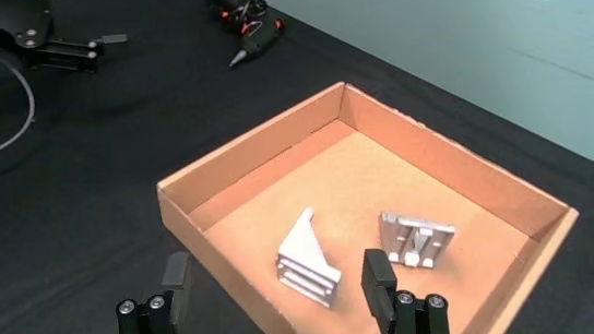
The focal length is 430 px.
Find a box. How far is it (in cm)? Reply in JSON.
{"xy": [340, 154], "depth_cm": 37.5}
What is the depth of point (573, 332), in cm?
26.1
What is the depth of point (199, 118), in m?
0.410
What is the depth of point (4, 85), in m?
0.434
